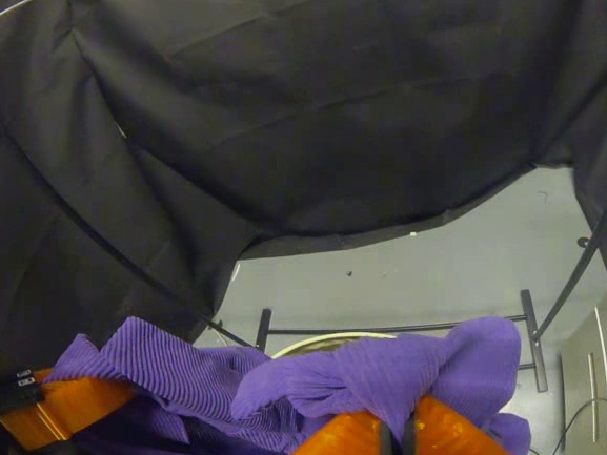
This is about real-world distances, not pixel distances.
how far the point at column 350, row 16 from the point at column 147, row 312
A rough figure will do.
1274 mm
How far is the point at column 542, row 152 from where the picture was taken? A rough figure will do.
965 mm
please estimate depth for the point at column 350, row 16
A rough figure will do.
738 mm
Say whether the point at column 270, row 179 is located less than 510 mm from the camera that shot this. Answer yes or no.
no
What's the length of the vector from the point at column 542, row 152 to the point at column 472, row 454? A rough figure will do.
1260 mm
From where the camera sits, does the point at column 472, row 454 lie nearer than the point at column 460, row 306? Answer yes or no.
yes
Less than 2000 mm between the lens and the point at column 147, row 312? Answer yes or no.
yes
